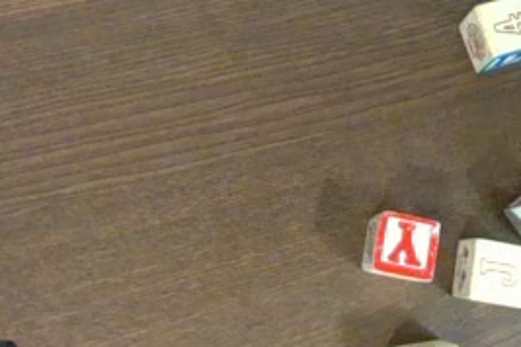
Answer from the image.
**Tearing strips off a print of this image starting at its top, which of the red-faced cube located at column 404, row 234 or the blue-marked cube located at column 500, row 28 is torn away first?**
the blue-marked cube

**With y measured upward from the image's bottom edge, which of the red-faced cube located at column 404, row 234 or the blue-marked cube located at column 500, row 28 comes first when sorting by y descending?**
the blue-marked cube

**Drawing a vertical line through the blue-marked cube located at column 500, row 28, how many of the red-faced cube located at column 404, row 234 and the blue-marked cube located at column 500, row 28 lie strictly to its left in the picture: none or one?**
one

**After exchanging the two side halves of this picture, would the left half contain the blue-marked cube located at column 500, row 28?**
yes

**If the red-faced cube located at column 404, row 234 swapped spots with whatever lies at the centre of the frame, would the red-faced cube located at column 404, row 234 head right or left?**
left

